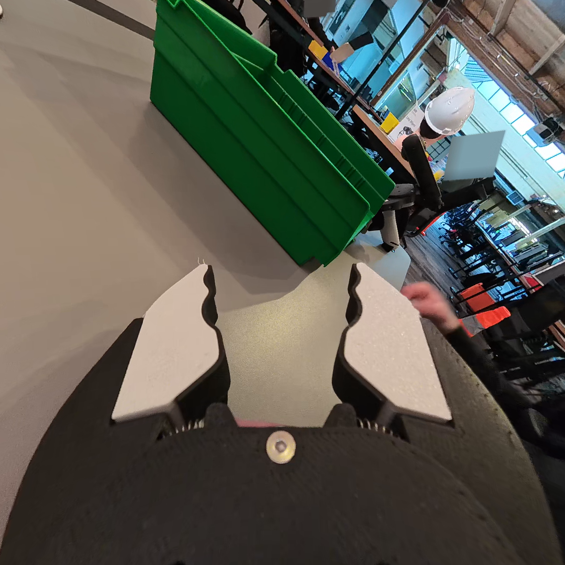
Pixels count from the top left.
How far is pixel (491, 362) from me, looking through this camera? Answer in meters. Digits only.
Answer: 0.336
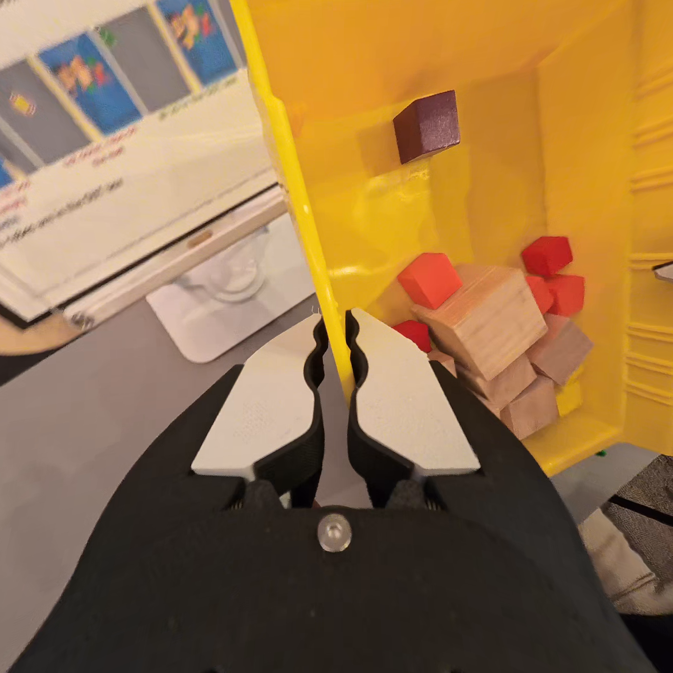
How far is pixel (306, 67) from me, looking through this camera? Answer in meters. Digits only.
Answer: 0.127
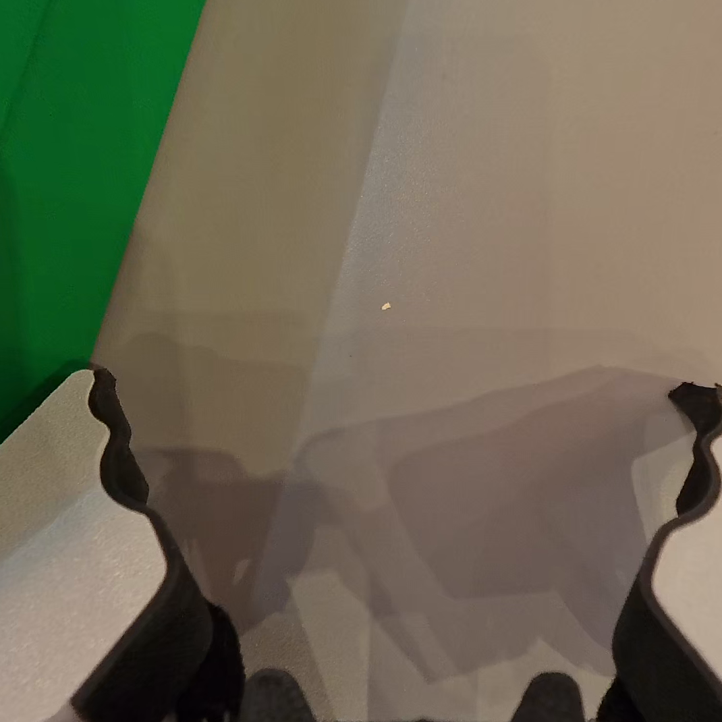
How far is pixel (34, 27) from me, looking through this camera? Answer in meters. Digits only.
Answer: 0.102
